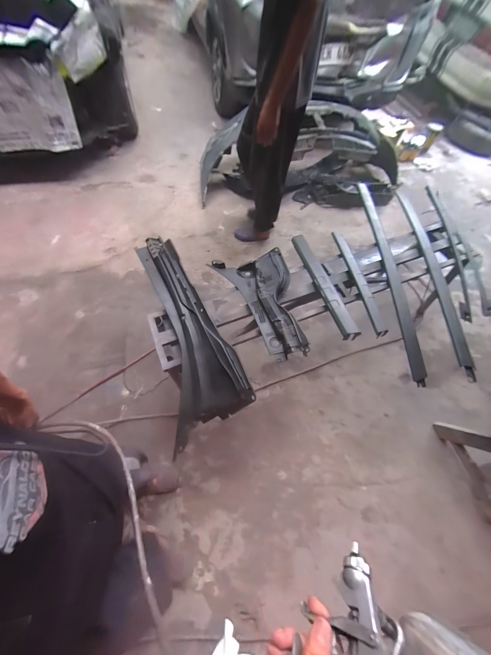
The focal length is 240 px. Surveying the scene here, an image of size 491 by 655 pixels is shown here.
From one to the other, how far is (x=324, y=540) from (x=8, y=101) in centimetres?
278.1

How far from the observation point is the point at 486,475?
1.126 metres

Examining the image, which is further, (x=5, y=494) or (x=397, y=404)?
(x=397, y=404)

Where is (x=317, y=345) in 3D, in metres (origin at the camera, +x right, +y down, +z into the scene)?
(0.434, 0.108, 1.457)

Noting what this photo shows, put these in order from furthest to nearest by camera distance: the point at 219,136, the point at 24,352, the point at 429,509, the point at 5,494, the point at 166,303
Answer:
the point at 219,136, the point at 24,352, the point at 429,509, the point at 166,303, the point at 5,494

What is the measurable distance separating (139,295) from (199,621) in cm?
160.0

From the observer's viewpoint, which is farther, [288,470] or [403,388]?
[403,388]

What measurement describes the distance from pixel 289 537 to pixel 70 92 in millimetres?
2687

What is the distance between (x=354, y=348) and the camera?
4.749 ft

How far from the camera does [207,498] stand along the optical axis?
1.157 metres

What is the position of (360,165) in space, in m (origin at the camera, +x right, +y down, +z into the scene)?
(1.015, -1.428, 2.147)

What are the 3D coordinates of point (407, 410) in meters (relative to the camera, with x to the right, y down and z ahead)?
(0.909, 0.469, 1.367)

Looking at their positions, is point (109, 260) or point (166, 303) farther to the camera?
point (109, 260)

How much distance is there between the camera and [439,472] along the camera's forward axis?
1.200 metres

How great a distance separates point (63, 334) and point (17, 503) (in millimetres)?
1506

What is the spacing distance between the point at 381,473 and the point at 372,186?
6.949 feet

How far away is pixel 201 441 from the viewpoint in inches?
49.21

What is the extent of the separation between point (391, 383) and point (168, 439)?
4.241ft

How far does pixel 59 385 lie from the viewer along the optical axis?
125.1 cm

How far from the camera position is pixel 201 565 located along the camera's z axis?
103.5 cm

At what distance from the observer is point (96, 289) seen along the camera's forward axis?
5.232 feet

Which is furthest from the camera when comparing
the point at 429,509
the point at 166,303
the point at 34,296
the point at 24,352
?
the point at 34,296

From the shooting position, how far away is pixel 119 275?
163.9 centimetres
